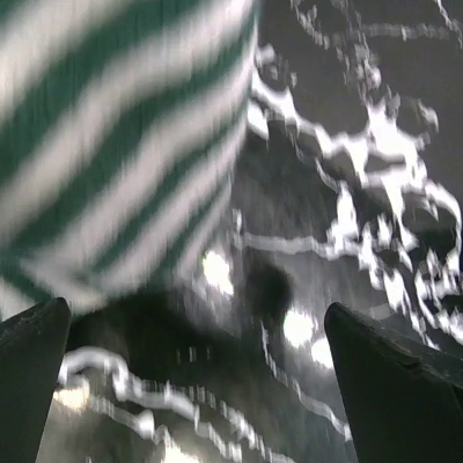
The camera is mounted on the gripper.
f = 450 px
**Question:** How far sideways must you move the gripper to be aligned with the cloth near (37, 132) in centimeters? Return JSON. Count right as positive.
**Answer:** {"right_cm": -5.8}

**Question:** Does the striped strip near (66, 8) appear on the right-hand side relative to the gripper? Return JSON.
**Answer:** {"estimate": false}

**Question:** Tool tip moves 3.7cm along its heading. Still short of the cloth near (37, 132) afterwards? Return JSON.
**Answer:** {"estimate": true}

**Question:** what's the forward distance to the striped strip near (66, 8) from the fingertips along the gripper's axis
Answer in centimeters. Return JSON.
**Answer:** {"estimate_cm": 8.9}

